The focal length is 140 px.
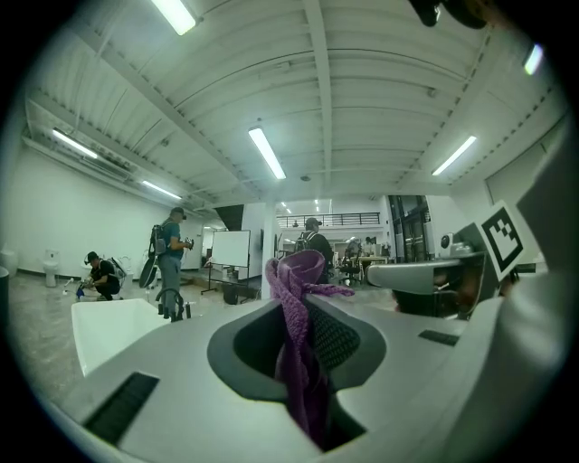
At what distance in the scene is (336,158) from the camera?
2.345 m

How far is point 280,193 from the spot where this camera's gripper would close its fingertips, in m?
3.658

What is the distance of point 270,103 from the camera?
130.9 cm

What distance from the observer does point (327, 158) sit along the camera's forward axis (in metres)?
2.158

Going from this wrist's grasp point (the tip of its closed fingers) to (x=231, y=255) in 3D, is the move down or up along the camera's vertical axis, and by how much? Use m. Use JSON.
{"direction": "down", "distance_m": 0.598}

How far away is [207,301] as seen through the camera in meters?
2.526

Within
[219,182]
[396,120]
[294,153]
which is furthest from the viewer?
[219,182]

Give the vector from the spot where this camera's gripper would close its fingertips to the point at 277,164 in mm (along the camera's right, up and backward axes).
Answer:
(-227, 1106, -1960)

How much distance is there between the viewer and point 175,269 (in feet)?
5.209

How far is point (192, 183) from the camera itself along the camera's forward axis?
2990mm

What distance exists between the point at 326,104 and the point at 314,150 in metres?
0.967

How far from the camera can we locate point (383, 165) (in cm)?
237.1

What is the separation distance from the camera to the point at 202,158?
220.8 cm

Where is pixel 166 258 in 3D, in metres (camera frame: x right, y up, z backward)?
(-1.736, -0.404, -1.508)

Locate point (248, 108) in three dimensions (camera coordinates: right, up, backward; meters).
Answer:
(-0.538, 1.537, -1.349)

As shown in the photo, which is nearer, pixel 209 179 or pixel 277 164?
pixel 277 164

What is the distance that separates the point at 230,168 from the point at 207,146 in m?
0.662

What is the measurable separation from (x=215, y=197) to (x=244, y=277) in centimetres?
263.9

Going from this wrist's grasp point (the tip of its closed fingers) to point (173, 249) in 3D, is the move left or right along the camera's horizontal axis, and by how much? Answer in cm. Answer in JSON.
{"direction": "left", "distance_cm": 165.4}

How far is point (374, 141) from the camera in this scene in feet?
5.968

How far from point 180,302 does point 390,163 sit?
3.702 meters

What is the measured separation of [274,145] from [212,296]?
3.582m

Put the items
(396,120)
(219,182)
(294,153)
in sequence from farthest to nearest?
(219,182)
(294,153)
(396,120)

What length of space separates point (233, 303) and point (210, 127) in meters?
3.267

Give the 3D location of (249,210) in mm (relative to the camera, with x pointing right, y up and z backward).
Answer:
(-1280, 590, -4076)

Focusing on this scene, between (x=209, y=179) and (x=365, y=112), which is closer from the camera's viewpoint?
(x=365, y=112)
